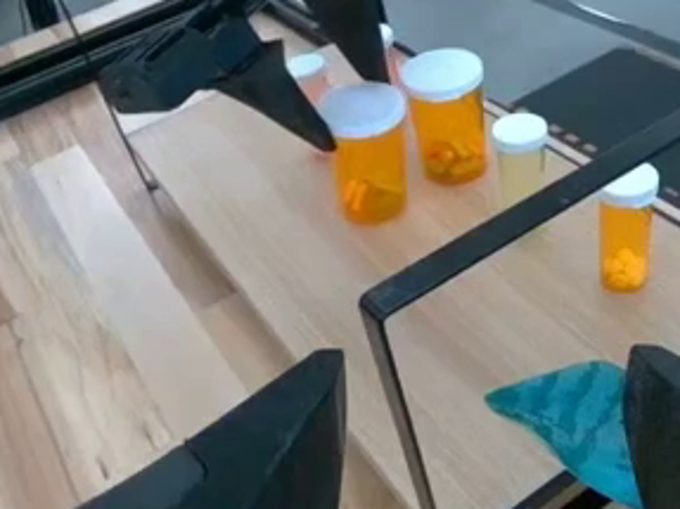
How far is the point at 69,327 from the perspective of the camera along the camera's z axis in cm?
49.8

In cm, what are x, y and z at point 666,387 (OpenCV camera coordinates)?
(3.8, 1.6, 8.6)

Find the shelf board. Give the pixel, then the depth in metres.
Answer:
(278, 223), 0.454 metres

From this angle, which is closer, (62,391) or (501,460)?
(501,460)

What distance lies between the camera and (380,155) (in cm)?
39.4

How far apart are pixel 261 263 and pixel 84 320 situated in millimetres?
140

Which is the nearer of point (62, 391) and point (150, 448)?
point (150, 448)

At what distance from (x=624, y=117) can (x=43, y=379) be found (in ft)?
6.049

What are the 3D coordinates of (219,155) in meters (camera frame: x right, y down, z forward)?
(-0.079, -0.066, 0.524)

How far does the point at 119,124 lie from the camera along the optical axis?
2.146 ft

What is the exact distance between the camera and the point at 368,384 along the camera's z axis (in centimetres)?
35.1

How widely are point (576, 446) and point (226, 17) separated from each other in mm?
269

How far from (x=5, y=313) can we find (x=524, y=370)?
1.154 feet

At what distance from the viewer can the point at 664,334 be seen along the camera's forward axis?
33.0cm

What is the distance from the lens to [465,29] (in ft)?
8.420

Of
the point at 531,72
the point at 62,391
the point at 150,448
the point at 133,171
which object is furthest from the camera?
the point at 531,72

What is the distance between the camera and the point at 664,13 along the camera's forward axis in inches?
93.17

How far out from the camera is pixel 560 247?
1.263ft
